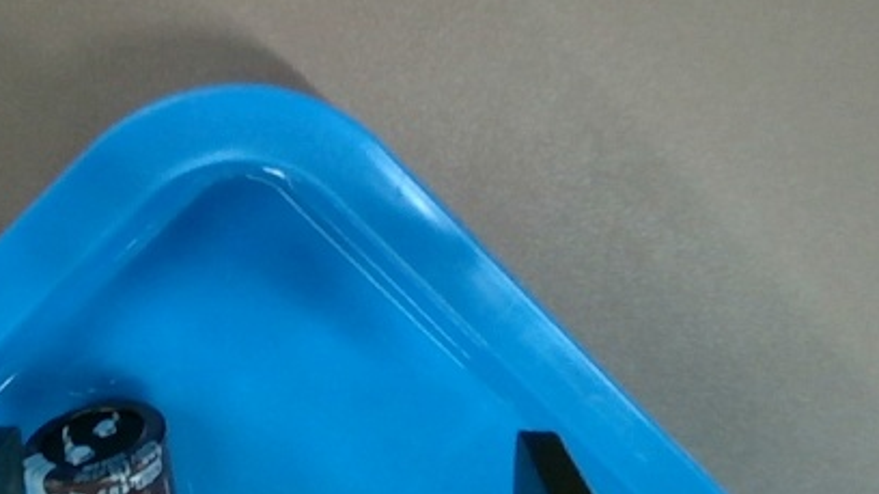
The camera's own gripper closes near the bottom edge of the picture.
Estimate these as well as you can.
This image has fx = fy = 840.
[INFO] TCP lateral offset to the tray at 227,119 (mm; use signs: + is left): 6
